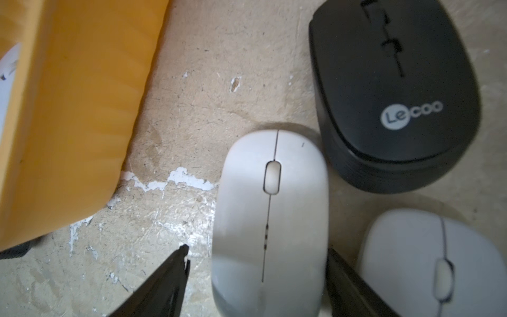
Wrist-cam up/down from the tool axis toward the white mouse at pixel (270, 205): up
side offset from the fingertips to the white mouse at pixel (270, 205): 0.8 cm to the right
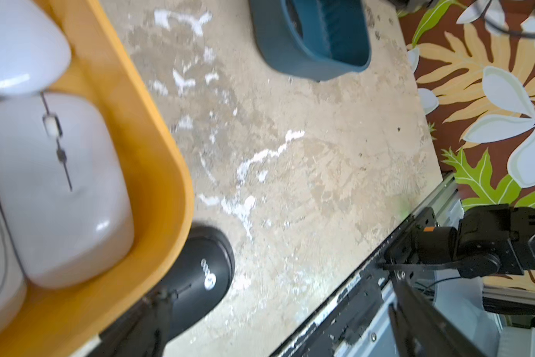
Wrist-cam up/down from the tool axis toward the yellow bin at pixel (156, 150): up
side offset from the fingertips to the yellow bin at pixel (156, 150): 8.3 cm to the left
